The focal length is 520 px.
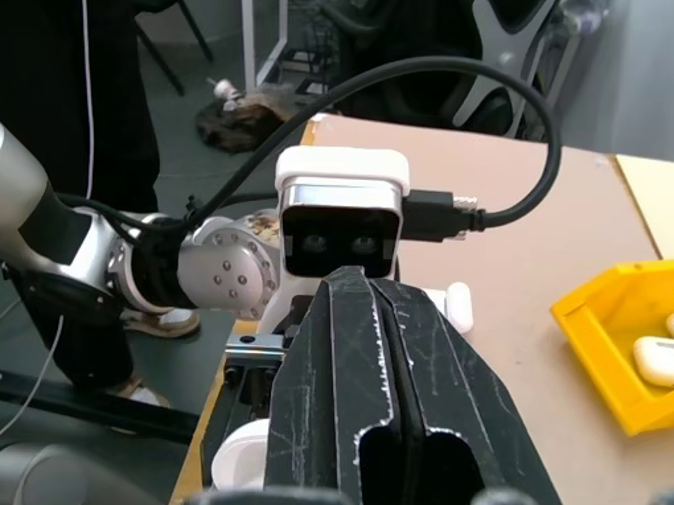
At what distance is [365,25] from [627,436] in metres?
1.04

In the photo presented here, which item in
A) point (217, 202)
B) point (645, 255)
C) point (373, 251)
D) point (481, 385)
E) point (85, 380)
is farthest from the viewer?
point (85, 380)

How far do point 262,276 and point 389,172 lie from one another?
0.15m

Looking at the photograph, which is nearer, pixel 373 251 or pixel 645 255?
pixel 373 251

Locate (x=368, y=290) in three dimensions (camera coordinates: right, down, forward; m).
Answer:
(0.005, 0.006, 0.080)

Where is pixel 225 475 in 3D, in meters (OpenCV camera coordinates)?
(-0.036, 0.072, 0.167)

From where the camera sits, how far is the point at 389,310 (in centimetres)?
7.8

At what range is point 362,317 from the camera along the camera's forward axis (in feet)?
0.24

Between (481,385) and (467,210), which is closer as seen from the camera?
(481,385)

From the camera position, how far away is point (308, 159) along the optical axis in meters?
0.20

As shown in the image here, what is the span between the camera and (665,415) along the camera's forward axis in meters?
0.34

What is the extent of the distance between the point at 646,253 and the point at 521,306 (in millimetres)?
176

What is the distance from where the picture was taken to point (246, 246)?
12.65 inches

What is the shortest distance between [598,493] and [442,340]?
0.34 m

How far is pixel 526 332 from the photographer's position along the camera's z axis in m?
0.44

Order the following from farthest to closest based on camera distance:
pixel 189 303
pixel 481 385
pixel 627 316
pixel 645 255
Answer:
pixel 645 255 > pixel 627 316 > pixel 189 303 > pixel 481 385

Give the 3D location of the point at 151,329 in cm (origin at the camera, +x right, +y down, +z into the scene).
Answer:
(-43.4, 18.1, 121.2)

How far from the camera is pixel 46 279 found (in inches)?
13.44

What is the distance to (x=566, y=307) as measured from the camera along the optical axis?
16.26 inches

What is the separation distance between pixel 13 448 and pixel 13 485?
0.04 m

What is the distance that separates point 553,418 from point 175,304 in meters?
0.28

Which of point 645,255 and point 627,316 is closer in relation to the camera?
point 627,316

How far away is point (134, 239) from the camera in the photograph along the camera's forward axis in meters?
0.35
